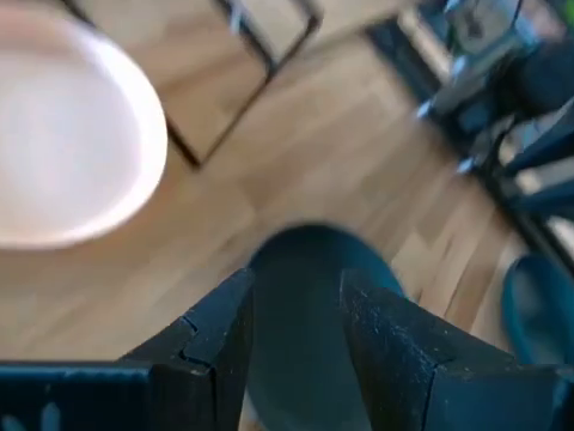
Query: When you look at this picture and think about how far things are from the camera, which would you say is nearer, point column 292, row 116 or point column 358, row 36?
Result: Point column 292, row 116.
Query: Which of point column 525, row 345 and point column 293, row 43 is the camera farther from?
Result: Point column 525, row 345.
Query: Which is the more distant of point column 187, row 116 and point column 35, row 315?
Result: Point column 187, row 116.
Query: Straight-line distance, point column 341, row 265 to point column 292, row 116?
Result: 6.8in.
